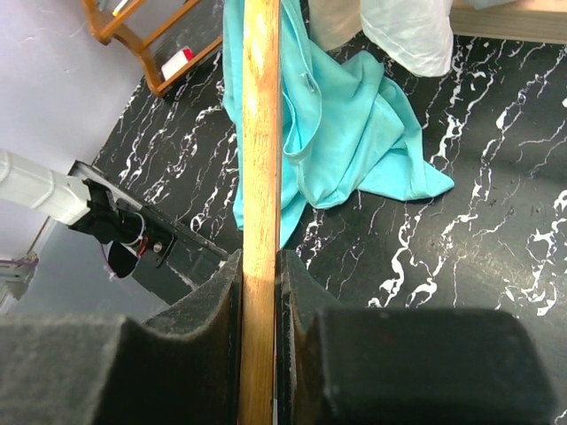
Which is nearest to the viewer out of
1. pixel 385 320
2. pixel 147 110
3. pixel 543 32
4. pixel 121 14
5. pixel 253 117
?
pixel 385 320

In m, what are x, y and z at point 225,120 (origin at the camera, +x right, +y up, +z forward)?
(-0.112, 0.182, 0.668)

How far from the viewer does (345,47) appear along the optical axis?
0.590m

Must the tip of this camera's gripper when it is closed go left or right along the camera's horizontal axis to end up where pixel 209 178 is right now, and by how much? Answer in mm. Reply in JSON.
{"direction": "left", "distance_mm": 130}

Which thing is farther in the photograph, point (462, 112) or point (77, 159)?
point (77, 159)

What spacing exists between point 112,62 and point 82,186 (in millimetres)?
405

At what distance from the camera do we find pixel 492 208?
0.428 meters

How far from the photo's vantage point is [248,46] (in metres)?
0.103

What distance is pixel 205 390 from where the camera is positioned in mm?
61

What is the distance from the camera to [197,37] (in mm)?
771

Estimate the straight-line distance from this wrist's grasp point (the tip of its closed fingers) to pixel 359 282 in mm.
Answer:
352

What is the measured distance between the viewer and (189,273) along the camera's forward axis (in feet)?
2.001

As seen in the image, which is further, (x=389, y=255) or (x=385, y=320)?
(x=389, y=255)

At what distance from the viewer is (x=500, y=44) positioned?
47.7 centimetres

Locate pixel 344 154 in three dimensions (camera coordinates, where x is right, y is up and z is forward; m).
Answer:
(0.084, 0.086, 0.490)

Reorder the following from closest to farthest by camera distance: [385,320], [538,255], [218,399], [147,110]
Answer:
[385,320], [218,399], [538,255], [147,110]

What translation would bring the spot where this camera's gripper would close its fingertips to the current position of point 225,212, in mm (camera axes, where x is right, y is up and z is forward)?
(-94, 22, 459)

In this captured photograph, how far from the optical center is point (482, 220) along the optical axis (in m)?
0.429

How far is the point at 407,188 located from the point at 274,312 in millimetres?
397

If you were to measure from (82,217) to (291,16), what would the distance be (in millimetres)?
434

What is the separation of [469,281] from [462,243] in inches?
1.86

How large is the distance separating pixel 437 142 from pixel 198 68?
1.714 feet

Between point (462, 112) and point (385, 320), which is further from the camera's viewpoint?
point (462, 112)

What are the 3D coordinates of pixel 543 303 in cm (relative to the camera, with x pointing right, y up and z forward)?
(28.6, -9.7, 38.0)

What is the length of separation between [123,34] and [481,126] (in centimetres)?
71.9

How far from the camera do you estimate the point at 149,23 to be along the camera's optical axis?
0.812 meters

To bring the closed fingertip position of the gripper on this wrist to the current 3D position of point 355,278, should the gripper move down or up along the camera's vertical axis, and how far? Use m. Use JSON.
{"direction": "down", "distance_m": 0.069}
